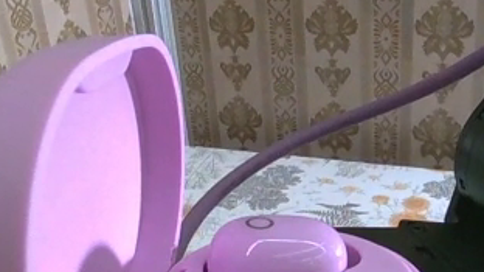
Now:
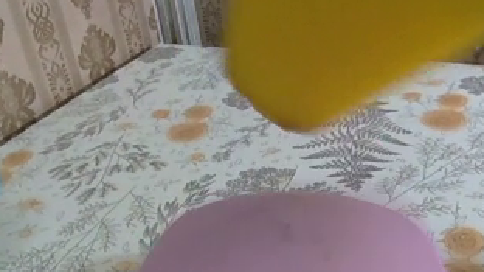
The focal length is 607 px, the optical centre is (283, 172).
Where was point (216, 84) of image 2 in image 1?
[202, 184]
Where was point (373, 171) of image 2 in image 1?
hidden
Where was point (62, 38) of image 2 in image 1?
hidden
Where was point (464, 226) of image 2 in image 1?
out of view
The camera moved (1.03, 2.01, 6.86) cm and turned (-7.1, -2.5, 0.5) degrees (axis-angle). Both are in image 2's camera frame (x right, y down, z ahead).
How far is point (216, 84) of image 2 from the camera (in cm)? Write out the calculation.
In image 1: (202, 184)
Lens distortion: small
Without the rotation = (202, 184) rotated by (7.1, 2.5, -0.5) degrees = (228, 109)
Shift in y = 109 − 84 = 25 px
Pixels from centre = 109 − 172 = -63 px
Depth = (focal length × move down − pixels from centre × move ahead) / shift = (607 × 2.01 − (-63) × 6.86) / 25 = (1220.07 − (-432.18)) / 25 = 1652.25 / 25 = 66.1 cm
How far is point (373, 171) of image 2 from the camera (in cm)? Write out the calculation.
In image 1: hidden, so can't triangulate
Estimated depth ≈ 48.7 cm
